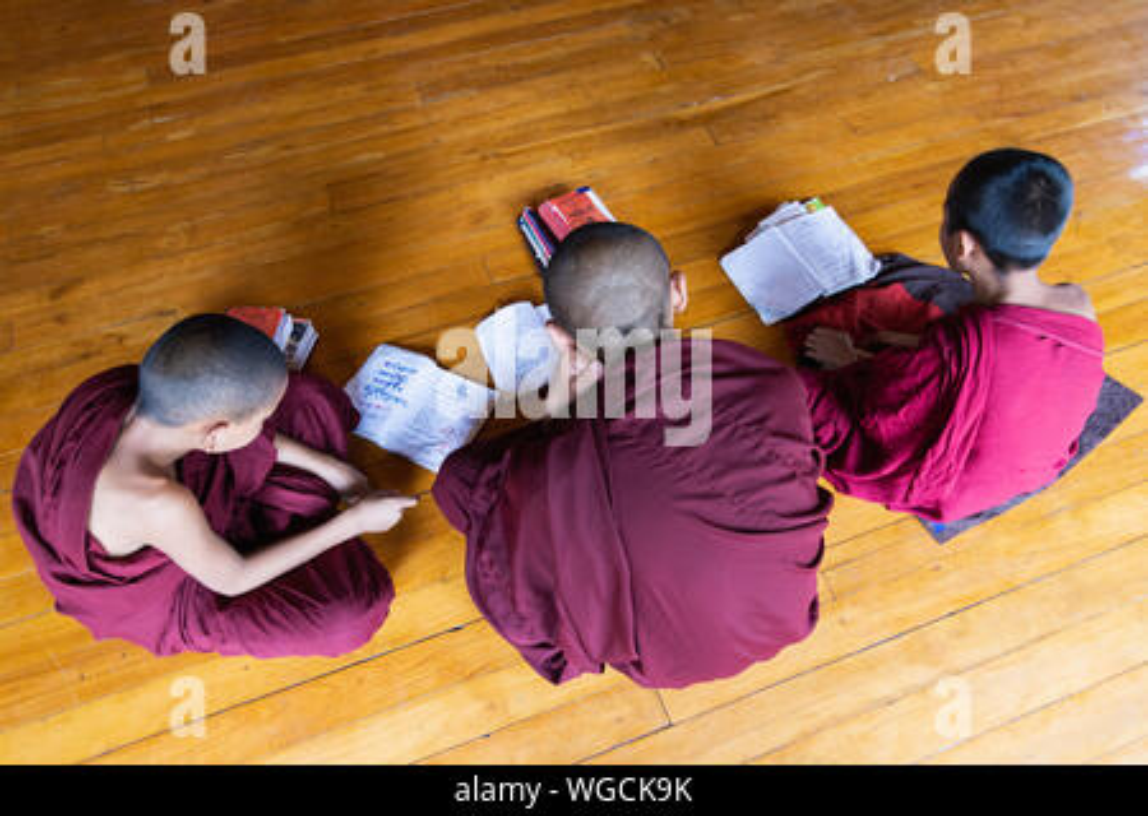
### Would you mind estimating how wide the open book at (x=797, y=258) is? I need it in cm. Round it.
Maybe 19cm.

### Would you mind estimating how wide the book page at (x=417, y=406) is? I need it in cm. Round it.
Maybe 18cm.

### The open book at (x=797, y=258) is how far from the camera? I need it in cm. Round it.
It's about 125cm away.

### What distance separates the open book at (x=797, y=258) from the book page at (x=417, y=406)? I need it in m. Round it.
approx 0.56m

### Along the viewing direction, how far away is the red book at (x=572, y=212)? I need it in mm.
Looks like 1285mm.

